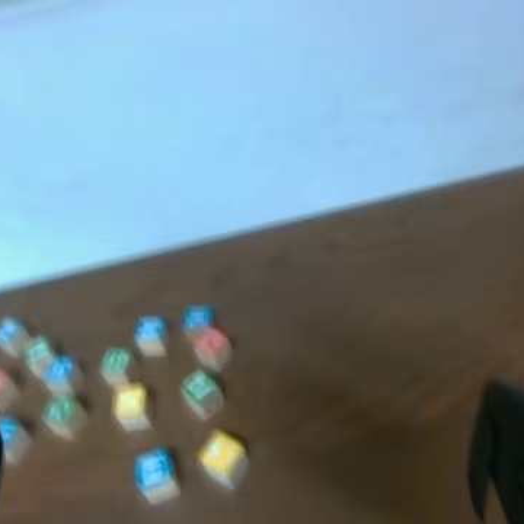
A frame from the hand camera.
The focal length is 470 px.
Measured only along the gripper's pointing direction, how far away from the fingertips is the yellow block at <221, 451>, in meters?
0.249
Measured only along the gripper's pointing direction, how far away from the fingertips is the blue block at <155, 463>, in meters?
0.245
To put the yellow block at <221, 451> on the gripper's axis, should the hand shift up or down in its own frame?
down
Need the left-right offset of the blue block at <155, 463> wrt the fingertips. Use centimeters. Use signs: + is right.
-6.4
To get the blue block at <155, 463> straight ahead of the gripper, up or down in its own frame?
down
